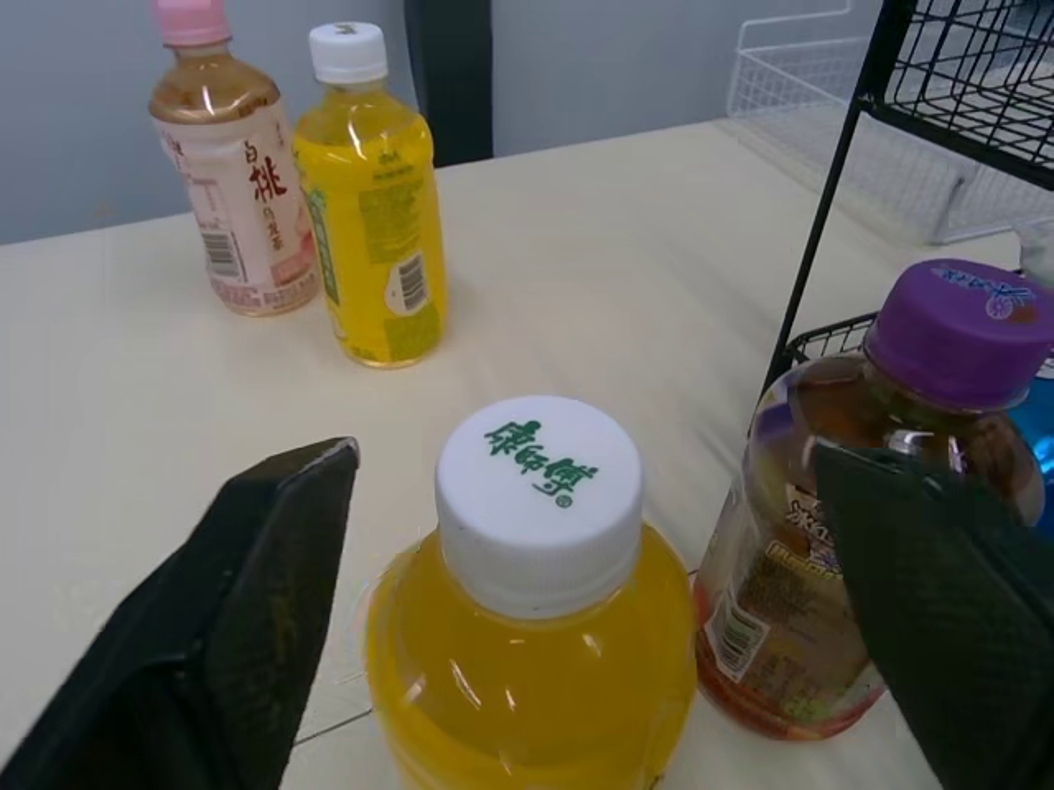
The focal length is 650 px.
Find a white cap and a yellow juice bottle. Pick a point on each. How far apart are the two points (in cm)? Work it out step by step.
White cap: pixel (539, 476), depth ≈ 9.5 cm
Yellow juice bottle: pixel (364, 147), depth ≈ 26.8 cm
Gap across the image ≈ 13.4 cm
Depth gap = 26.8 − 9.5 = 17.3 cm
Total distance = √(gap across the image² + depth gap²) = √(13.4² + 17.3²) = 21.9 cm
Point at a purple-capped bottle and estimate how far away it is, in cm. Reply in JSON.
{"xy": [960, 338], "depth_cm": 11.8}
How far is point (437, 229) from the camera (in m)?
0.315
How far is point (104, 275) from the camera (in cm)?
40.5
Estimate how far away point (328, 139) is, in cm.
26.8
